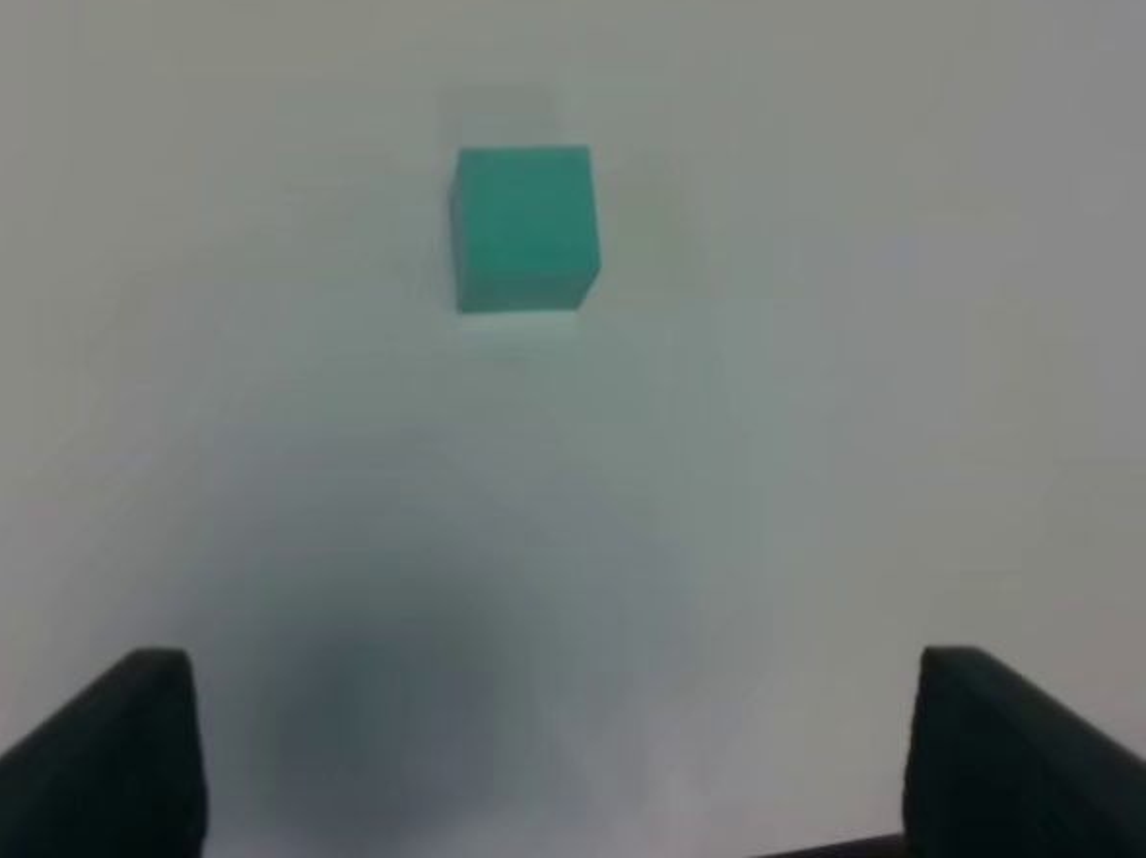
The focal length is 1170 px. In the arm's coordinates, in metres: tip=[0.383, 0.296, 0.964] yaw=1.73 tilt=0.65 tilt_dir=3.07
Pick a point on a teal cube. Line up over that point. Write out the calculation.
Teal cube: at (525, 228)
Where the gripper would land: (415, 676)
Offset right in the picture ≈ 0.028 m
Offset up in the picture ≈ 0.125 m
Picture right, in the arm's axes = (cos(yaw), sin(yaw)) = (cos(1.73), sin(1.73)) = (-0.159, 0.987)
Picture up, in the arm's axes = (-sin(yaw), cos(yaw)) = (-0.987, -0.159)
Move = offset right * picture right + offset up * picture up = 0.028 * (-0.159, 0.987) + 0.125 * (-0.987, -0.159) = (-0.128, 0.008) m
New position = tip + move = (0.383, 0.296) + (-0.128, 0.008) = (0.255, 0.304) m
Length of the move = sqrt((-0.128)^2 + 0.008^2) = 0.128 m
Lined up to begin with (within 0.02 m)? 0.128 >= 0.02, so no
